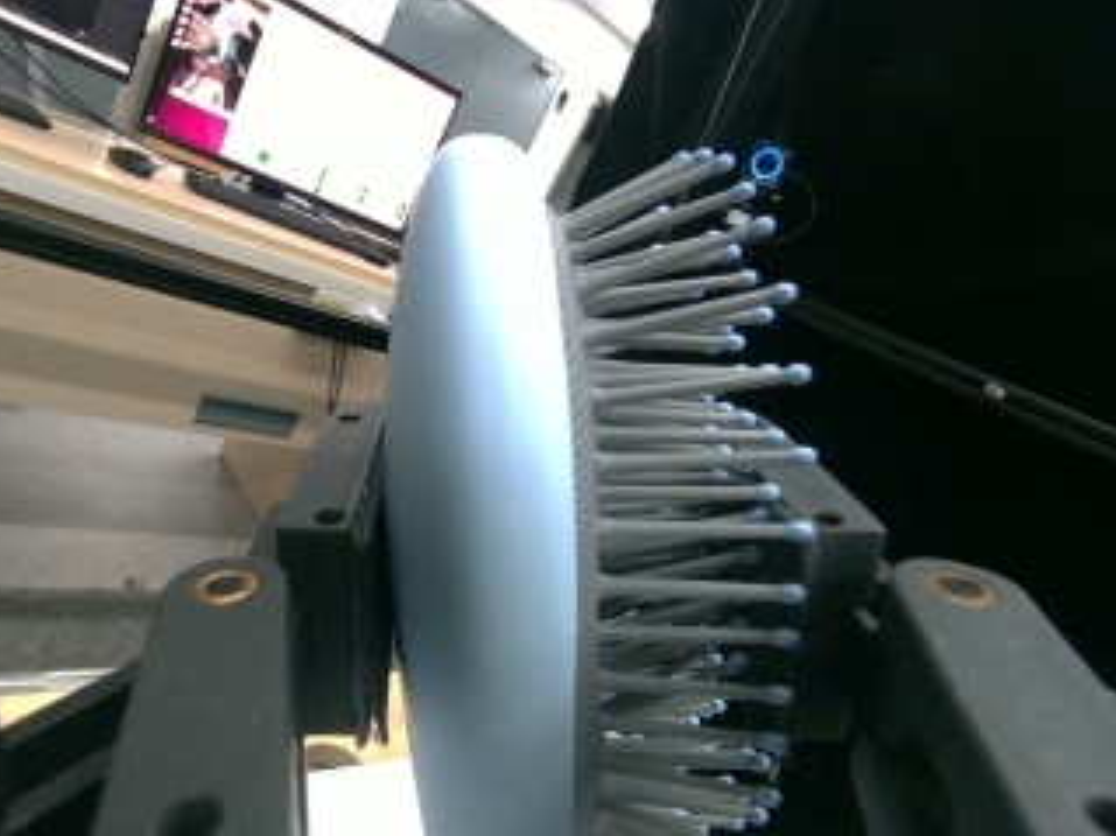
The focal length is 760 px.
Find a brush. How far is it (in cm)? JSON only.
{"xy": [530, 676], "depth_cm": 7.1}
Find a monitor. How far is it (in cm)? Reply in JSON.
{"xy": [285, 99], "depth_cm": 158.5}
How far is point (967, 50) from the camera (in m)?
1.154
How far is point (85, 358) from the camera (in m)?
1.318
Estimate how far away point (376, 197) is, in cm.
178.3
